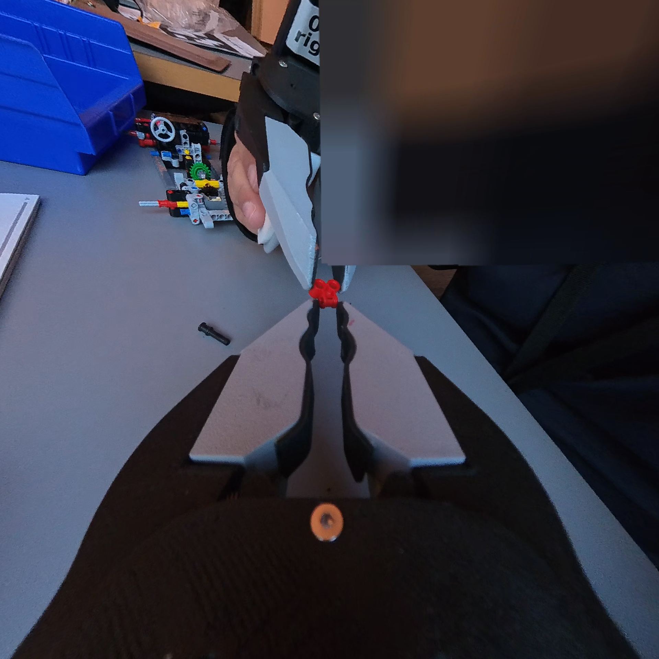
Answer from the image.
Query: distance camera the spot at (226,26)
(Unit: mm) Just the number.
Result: 640
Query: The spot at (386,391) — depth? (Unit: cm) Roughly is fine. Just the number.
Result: 8
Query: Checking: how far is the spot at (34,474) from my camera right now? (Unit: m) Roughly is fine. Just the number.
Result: 0.13
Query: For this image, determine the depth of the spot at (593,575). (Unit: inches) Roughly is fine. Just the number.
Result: 7
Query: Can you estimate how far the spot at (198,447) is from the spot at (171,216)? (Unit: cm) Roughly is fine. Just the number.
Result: 29
